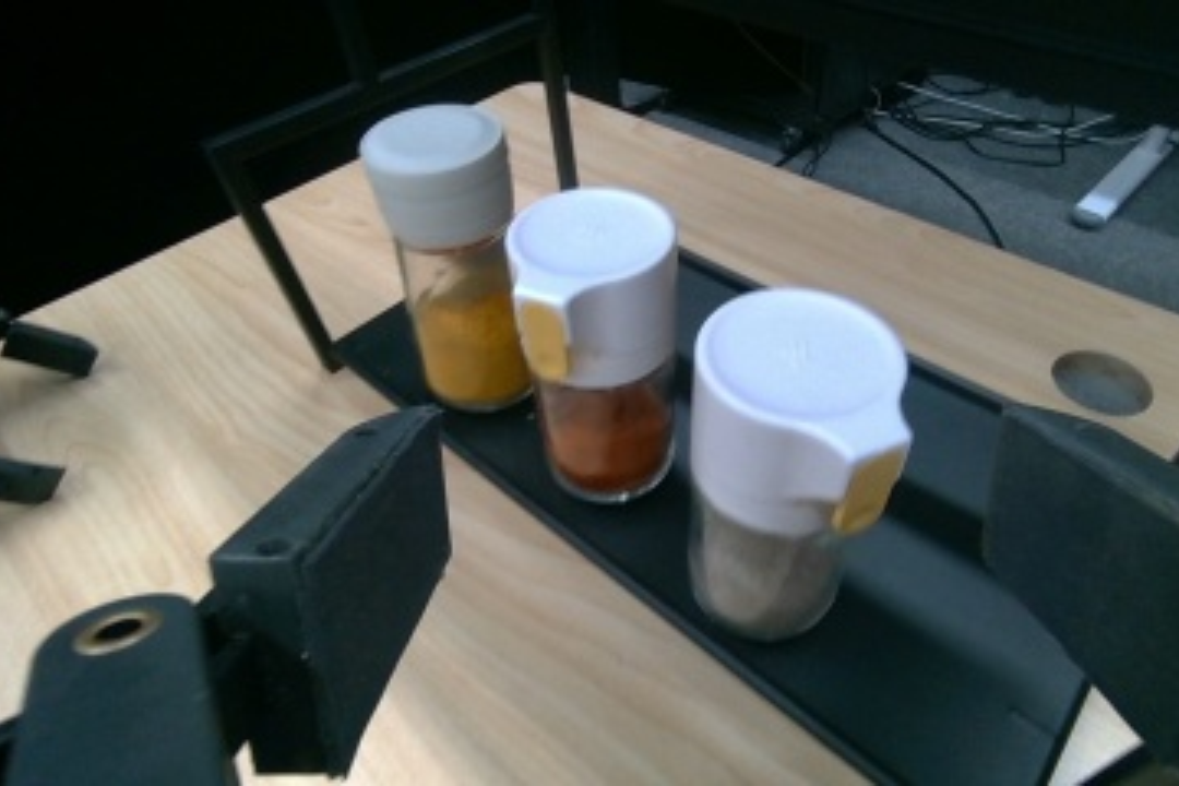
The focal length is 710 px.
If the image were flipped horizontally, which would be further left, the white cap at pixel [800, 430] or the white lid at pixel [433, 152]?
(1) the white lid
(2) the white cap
2
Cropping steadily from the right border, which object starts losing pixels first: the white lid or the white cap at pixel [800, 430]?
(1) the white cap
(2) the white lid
1
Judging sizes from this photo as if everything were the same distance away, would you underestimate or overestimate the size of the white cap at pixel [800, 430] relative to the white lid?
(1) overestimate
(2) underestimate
1
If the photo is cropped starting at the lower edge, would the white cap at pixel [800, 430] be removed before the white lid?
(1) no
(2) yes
2
